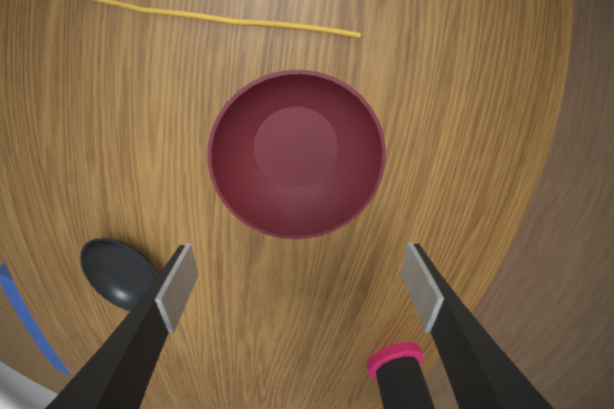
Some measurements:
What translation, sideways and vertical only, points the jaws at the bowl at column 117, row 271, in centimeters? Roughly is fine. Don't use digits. left: twenty-two centimetres / down: fourteen centimetres
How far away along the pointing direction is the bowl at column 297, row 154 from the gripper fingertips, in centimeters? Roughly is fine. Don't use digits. fifteen centimetres
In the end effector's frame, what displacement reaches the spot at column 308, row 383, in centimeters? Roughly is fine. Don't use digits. right: two centimetres / down: thirty-nine centimetres / forward: sixteen centimetres
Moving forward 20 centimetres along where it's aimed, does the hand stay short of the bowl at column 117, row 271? no
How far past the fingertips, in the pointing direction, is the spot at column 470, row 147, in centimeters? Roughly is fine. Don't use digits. sixteen centimetres
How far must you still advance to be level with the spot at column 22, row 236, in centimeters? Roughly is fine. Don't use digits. fourteen centimetres
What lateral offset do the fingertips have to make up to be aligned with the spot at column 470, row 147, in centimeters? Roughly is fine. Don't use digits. right: seventeen centimetres
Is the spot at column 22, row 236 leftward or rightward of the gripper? left
